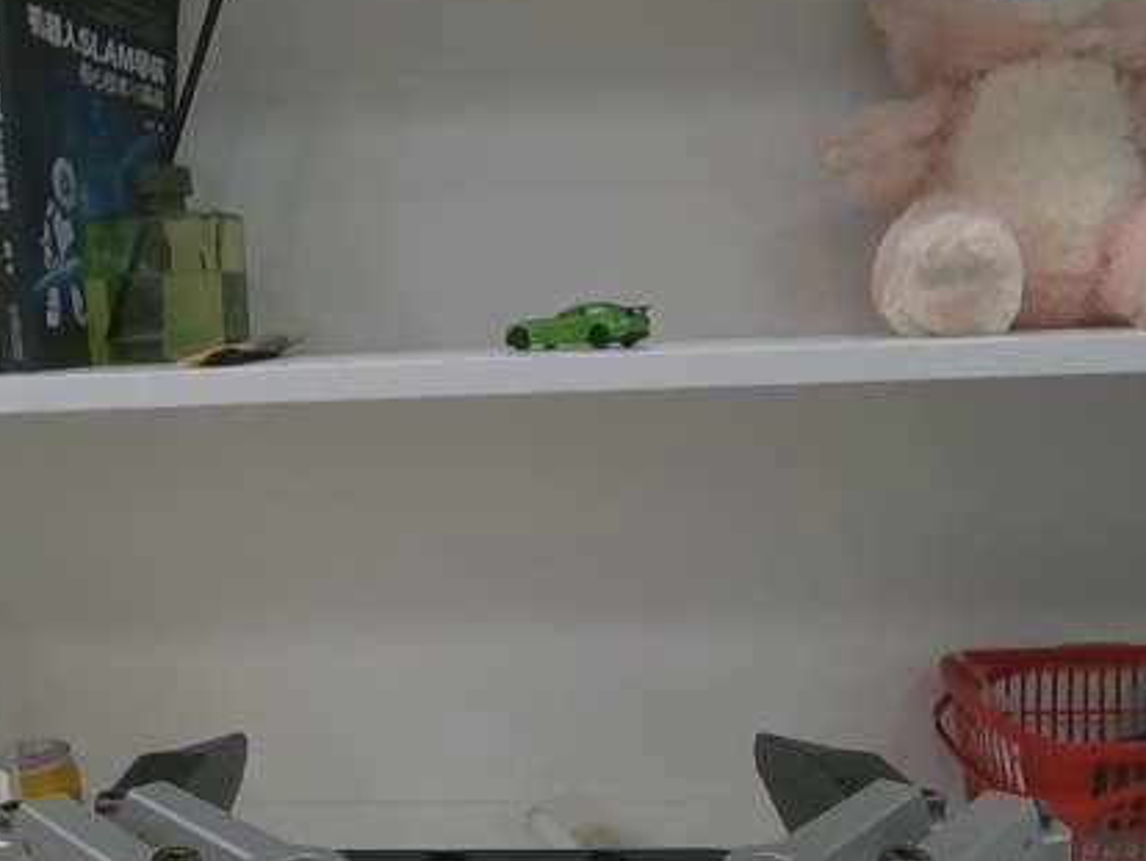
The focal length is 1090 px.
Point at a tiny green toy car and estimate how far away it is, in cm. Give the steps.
Pixel: (577, 325)
Opposite edges: (510, 326), (649, 326)
Span in the image = 649 − 510 = 139 px
Actual span ≈ 7.7 cm
Distance from the camera = focal length × actual span / span in the image = 1090 × 7.7 / 139 = 60.4 cm
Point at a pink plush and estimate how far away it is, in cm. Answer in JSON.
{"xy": [1069, 103], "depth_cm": 60.1}
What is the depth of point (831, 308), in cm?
74.7
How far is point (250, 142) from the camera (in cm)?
75.9
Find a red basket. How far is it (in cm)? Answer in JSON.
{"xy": [1108, 754], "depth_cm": 60.2}
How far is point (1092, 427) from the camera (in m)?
0.748
